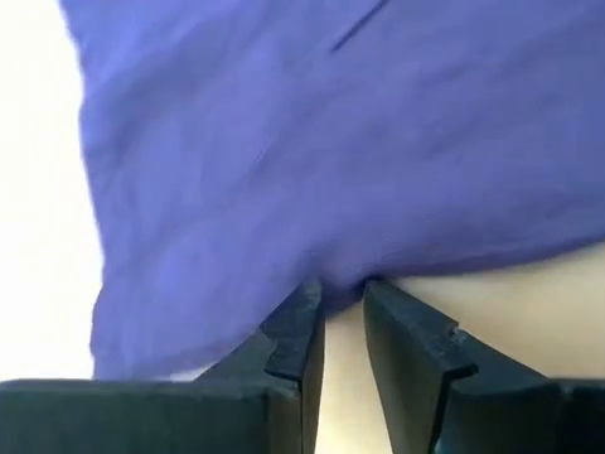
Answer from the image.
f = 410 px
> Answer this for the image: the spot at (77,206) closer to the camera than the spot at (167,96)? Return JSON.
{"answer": false}
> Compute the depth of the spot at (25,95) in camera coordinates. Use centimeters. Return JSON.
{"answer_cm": 21.4}
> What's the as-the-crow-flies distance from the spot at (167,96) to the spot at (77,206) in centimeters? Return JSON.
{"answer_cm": 7.2}
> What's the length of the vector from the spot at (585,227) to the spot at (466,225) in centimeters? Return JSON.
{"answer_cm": 2.7}
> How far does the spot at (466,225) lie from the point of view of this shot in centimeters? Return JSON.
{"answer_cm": 10.6}
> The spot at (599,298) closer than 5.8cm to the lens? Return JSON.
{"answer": false}
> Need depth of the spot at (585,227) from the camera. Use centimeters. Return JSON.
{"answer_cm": 9.8}
